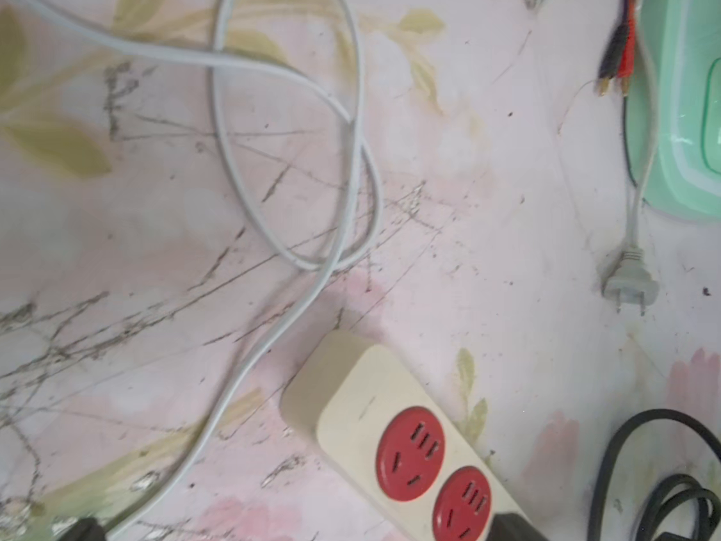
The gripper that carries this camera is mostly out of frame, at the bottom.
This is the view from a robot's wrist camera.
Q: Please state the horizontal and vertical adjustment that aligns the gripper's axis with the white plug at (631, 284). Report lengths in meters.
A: 0.219 m to the right / 0.034 m down.
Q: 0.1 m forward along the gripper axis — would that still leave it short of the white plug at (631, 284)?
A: Yes.
